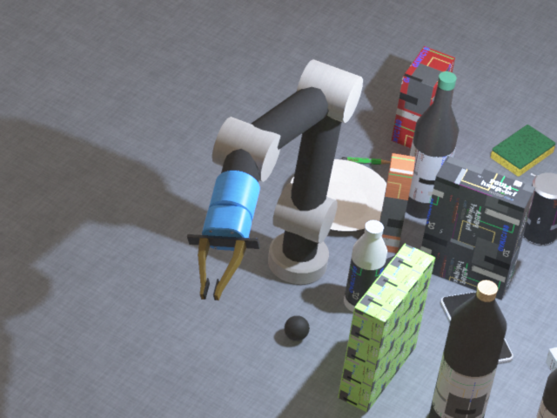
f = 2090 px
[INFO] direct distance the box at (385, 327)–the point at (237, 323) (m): 0.3
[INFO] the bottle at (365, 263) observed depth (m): 3.5
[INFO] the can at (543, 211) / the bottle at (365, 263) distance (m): 0.4
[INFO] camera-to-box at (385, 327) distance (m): 3.3
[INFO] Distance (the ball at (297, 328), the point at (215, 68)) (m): 0.7
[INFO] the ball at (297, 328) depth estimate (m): 3.5
